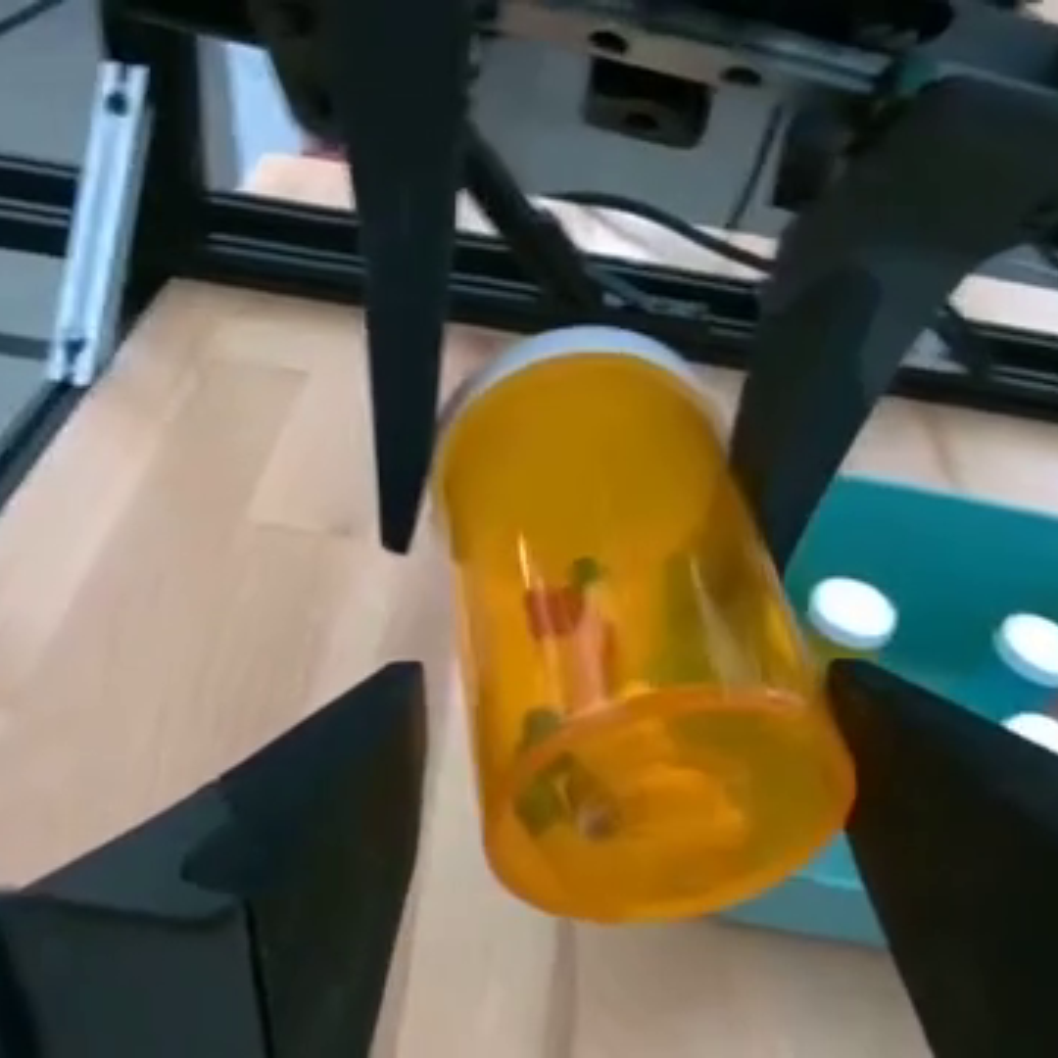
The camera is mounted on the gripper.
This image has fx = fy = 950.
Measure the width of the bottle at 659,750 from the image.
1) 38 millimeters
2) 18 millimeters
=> 1)
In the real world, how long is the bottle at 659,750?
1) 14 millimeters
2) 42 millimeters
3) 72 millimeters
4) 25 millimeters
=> 3)
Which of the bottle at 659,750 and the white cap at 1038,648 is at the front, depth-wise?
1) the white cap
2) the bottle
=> 2)
